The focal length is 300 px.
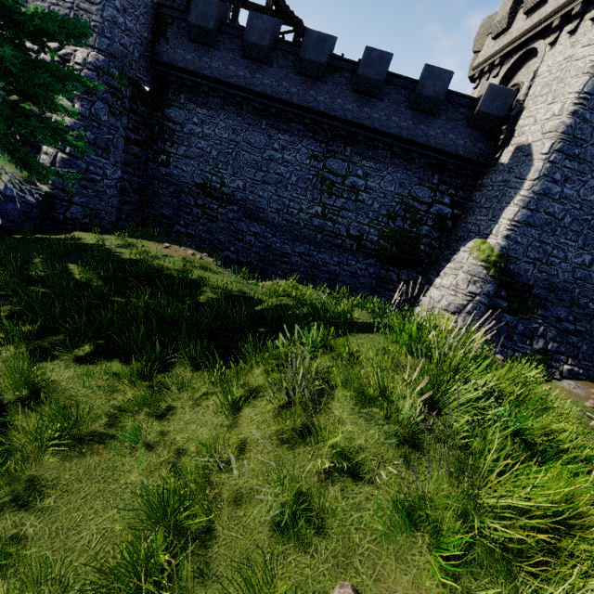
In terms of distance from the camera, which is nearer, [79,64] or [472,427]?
[472,427]

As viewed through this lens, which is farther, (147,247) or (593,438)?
(147,247)

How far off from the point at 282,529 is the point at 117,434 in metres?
3.12

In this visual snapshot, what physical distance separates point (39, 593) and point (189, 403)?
287 cm

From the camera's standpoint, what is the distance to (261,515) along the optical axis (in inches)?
148

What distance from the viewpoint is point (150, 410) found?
5.53 metres

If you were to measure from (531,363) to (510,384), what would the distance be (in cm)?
1024

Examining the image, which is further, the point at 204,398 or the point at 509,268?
the point at 509,268

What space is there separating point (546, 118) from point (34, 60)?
17592 millimetres

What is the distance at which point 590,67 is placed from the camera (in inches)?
437

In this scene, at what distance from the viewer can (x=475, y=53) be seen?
62.5 feet

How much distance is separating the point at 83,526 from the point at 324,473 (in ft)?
10.5

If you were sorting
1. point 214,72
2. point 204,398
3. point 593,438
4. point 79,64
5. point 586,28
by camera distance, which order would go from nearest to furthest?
point 204,398 → point 593,438 → point 586,28 → point 79,64 → point 214,72

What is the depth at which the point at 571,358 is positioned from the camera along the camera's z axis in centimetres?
1425

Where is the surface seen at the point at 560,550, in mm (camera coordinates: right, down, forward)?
(2976, 2871, 3359)

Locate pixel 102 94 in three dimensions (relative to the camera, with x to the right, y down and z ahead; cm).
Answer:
(-908, -947, 1387)

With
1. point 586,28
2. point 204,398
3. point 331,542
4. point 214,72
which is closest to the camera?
point 331,542

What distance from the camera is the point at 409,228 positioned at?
17.0 meters

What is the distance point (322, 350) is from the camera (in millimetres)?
6250

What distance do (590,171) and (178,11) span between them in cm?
2095

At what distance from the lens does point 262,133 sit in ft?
55.5

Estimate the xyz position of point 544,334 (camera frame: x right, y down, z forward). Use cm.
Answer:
(1155, 176, 1387)

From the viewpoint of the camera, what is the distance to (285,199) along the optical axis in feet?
58.0
